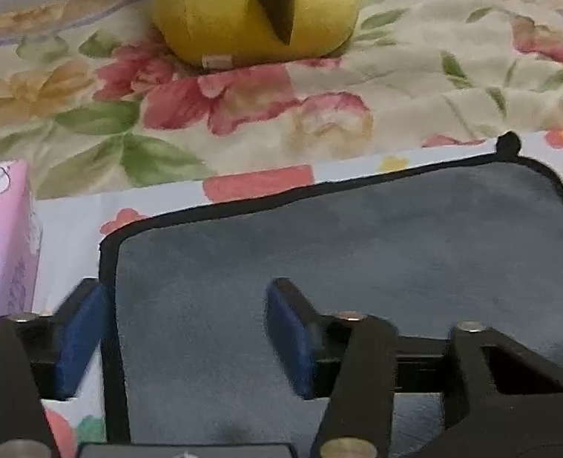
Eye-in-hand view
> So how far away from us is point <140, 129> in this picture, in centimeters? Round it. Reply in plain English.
Point <140, 129> sits 47 centimetres from the camera.
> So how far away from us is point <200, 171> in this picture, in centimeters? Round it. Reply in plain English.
Point <200, 171> sits 43 centimetres from the camera.
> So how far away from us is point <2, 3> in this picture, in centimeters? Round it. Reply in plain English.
Point <2, 3> sits 132 centimetres from the camera.
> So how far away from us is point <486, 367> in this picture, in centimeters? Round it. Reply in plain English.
Point <486, 367> sits 9 centimetres from the camera.
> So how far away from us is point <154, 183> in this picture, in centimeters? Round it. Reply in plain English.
Point <154, 183> sits 41 centimetres from the camera.
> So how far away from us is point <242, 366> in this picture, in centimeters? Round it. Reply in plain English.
Point <242, 366> sits 24 centimetres from the camera.
